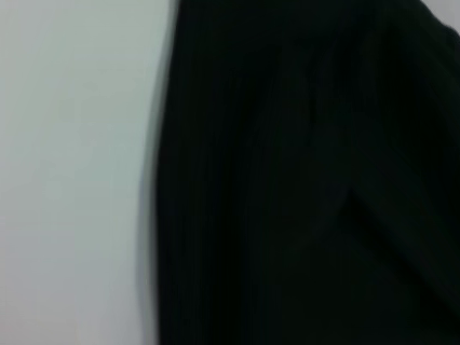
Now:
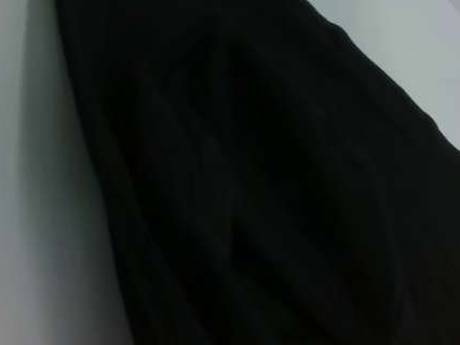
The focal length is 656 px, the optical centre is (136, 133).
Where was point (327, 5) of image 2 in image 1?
[439, 6]
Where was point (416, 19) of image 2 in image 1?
out of view
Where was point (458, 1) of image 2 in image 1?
out of view
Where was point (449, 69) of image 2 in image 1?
out of view
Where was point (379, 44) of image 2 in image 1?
out of view
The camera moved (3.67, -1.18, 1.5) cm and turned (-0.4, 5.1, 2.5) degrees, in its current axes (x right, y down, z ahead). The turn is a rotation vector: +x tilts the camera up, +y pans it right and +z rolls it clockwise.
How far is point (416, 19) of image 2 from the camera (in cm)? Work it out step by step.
Same point in image 1: out of view, so can't triangulate
Depth by eye ≈ 77.6 cm
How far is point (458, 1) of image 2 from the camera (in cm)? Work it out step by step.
Same point in image 1: out of view, so can't triangulate
Depth by eye ≈ 98.3 cm
